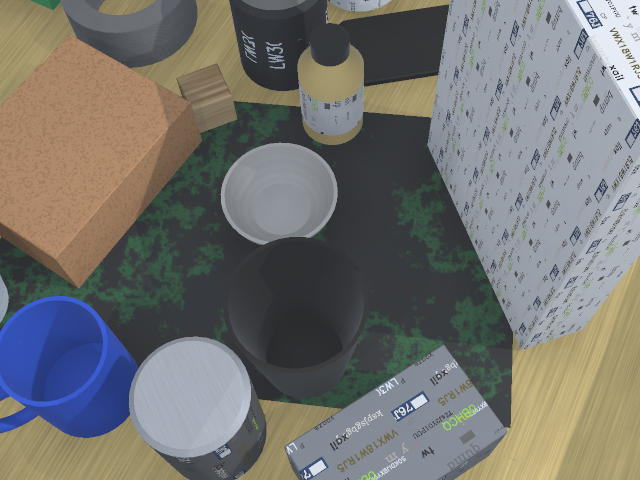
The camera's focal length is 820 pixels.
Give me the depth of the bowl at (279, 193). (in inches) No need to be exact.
Roughly 26 inches.
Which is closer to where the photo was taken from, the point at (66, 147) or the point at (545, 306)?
The point at (545, 306) is in front.
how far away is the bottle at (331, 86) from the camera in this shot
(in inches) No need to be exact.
It's 25 inches away.
